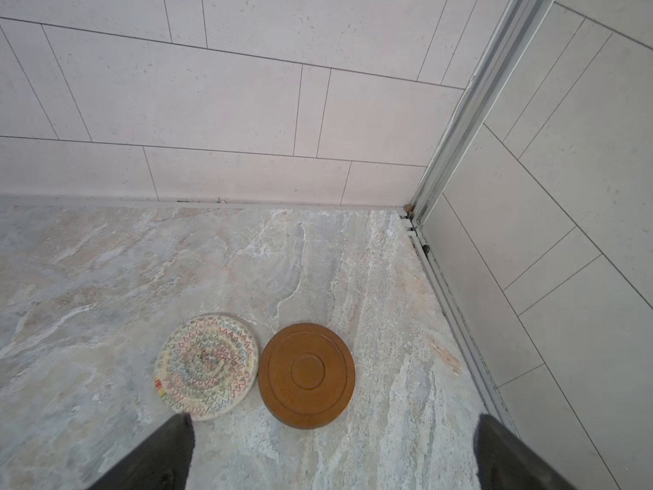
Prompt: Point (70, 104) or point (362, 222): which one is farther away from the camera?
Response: point (362, 222)

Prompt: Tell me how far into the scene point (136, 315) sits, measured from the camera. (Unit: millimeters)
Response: about 332 millimetres

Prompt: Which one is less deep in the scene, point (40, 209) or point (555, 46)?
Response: point (555, 46)

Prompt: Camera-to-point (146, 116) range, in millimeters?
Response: about 382 millimetres

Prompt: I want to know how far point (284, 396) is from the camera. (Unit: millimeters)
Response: about 300 millimetres

